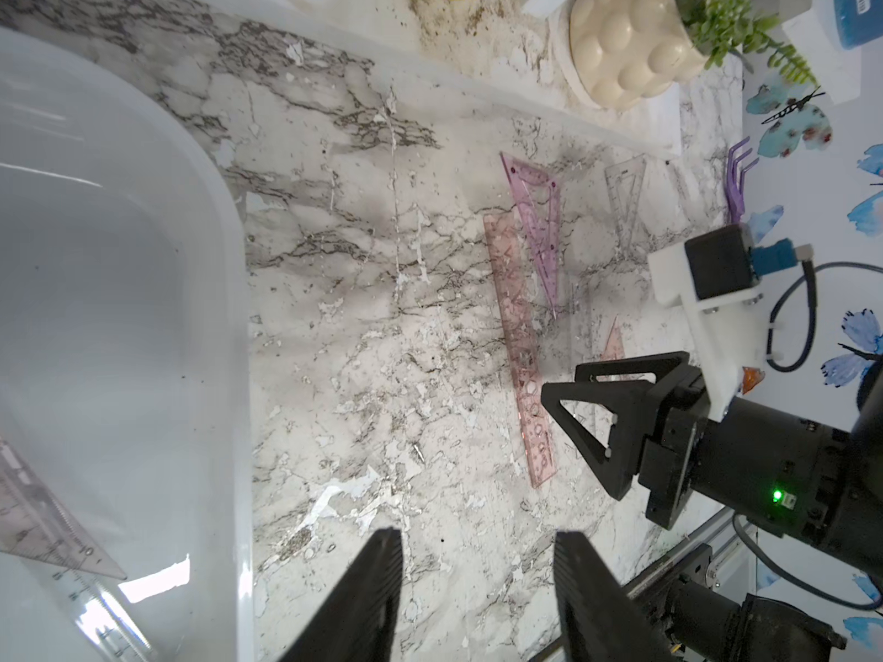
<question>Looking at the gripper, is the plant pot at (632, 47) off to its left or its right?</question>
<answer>Right.</answer>
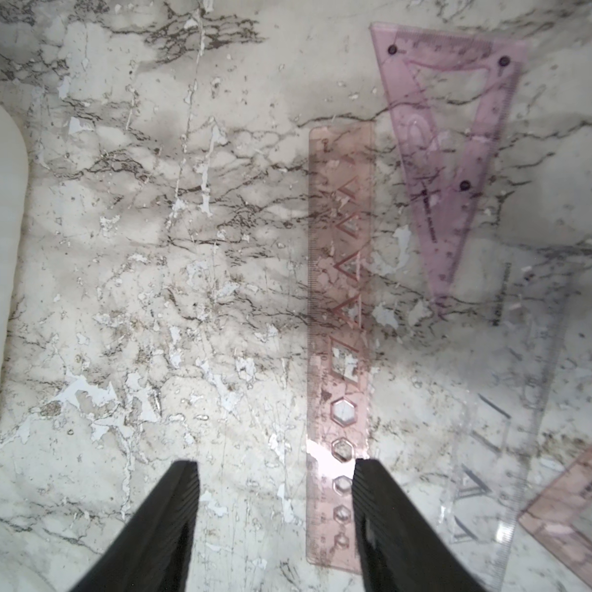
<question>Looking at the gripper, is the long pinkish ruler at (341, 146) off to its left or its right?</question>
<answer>Right.</answer>
